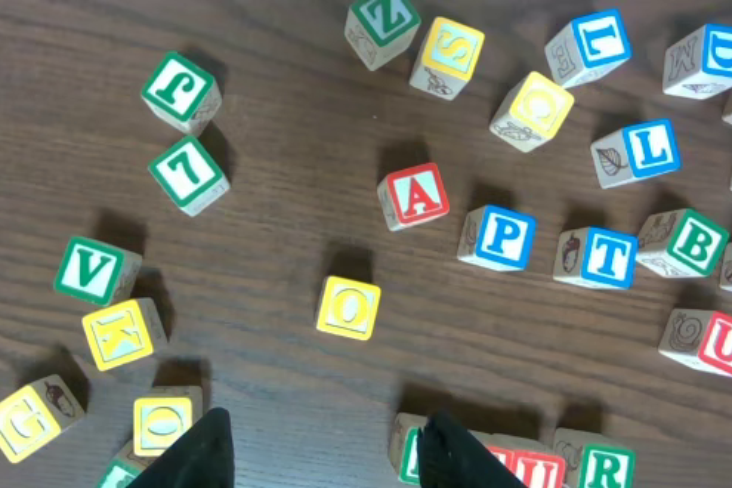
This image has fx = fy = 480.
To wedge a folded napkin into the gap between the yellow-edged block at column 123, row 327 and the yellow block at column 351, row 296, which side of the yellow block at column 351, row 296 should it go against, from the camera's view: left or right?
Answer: left
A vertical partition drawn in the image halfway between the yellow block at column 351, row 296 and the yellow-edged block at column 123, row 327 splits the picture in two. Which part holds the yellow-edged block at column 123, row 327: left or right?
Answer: left
